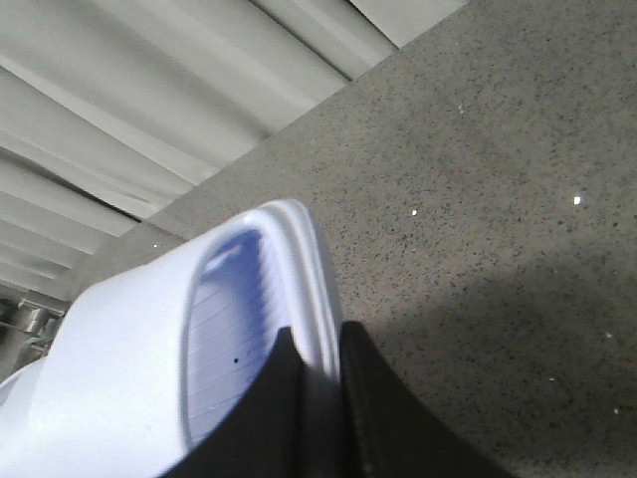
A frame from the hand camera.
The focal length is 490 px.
camera-to-surface at (x=582, y=206) distance: 30.0 centimetres
more distant: the surface at (x=398, y=130) or the surface at (x=483, y=297): the surface at (x=398, y=130)
true distance the surface at (x=398, y=130) to the surface at (x=608, y=435): 31.6 centimetres
the surface at (x=68, y=332) camera range: 14.9 centimetres
distance to the surface at (x=37, y=84) minus distance to the surface at (x=231, y=447): 60.2 centimetres
camera-to-surface at (x=608, y=435) distance: 23.6 centimetres
point-to-point distance the surface at (x=582, y=206)–the surface at (x=37, y=84): 68.6 centimetres
the surface at (x=483, y=297) ↔ the surface at (x=68, y=332) distance: 25.3 centimetres
